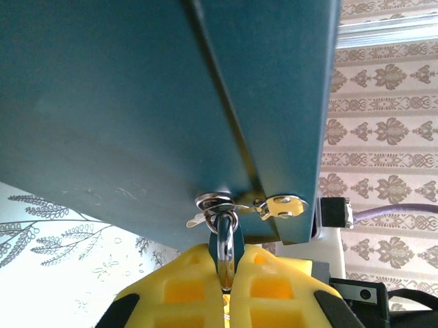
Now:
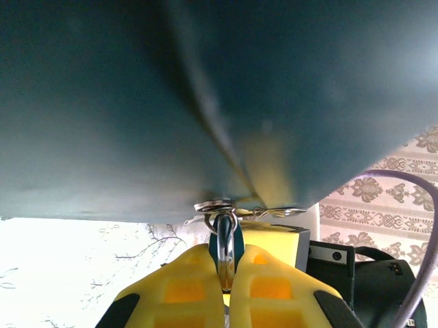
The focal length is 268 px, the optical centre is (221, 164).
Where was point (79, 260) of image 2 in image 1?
[71, 309]
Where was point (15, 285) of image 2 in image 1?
out of view
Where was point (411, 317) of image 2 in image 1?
out of view
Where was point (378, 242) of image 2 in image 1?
[412, 246]
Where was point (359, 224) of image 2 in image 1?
[389, 228]
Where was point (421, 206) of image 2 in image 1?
out of view
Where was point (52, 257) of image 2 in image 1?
[34, 312]
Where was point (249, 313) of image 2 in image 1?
on the gripper
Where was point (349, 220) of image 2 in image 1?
[377, 225]
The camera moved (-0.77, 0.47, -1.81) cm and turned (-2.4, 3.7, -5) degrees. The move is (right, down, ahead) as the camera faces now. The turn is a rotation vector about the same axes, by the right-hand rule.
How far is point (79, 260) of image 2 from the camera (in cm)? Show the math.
Same point in image 1: (71, 309)
Lens distortion: small
With the camera's turn undone = (71, 309) rotated by (2.4, -3.7, 5) degrees = (39, 286)
Parallax in x = 39 - 79 = -40 px
Pixels from centre = 39 - 221 = -182 px
Depth = (focal length · move right - pixels from centre · move ahead) / parallax = (268 · (-0.77) - (-182) · (-1.81)) / (-40) = (-206.36 - 329.42) / (-40) = -535.78 / (-40) = 13.4 cm
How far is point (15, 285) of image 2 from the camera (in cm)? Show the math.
Same point in image 1: out of view, so can't triangulate
Estimated depth ≈ 10.2 cm
